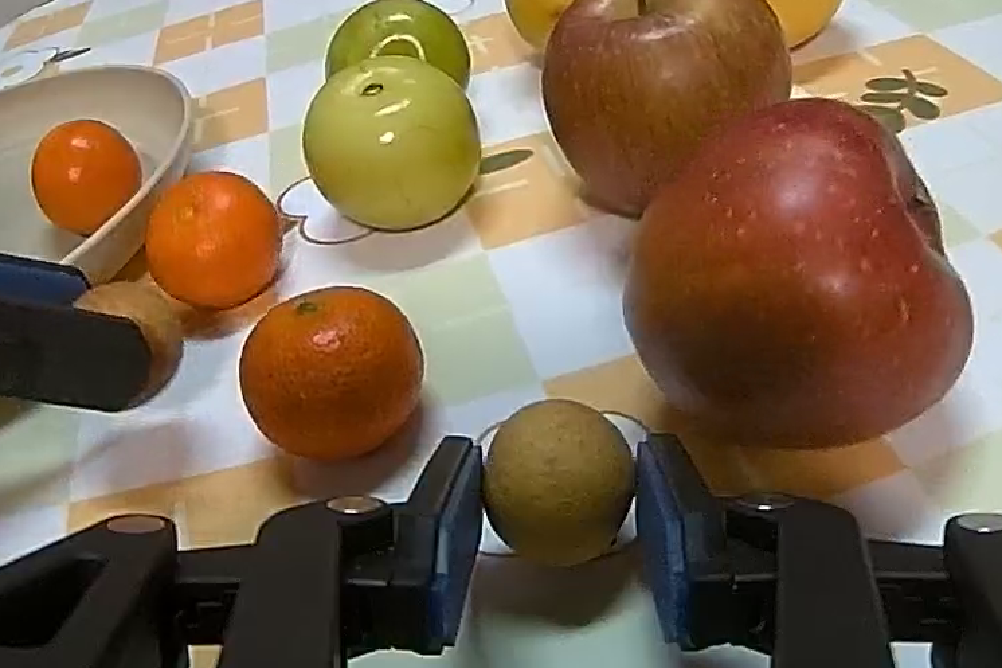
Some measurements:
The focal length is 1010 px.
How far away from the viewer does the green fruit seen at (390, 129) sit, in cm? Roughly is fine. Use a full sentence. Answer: In camera coordinates, the green fruit seen at (390, 129) has a depth of 26 cm.
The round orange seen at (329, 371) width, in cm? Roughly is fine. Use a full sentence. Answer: To fit around the round orange seen at (329, 371), the fingers should spread 4 cm.
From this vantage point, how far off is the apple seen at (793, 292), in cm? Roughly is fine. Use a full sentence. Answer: The apple seen at (793, 292) has a depth from the camera of 14 cm.
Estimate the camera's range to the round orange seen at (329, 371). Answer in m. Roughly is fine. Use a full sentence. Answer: The round orange seen at (329, 371) appears at a camera distance of 0.19 m.
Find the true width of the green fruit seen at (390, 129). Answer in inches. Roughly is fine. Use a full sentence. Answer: A grasp on the green fruit seen at (390, 129) requires a jaw opening of about 2 in.
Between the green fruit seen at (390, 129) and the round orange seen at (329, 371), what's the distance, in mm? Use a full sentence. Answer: Measured in 3D, the distance from the green fruit seen at (390, 129) to the round orange seen at (329, 371) is 83 mm.
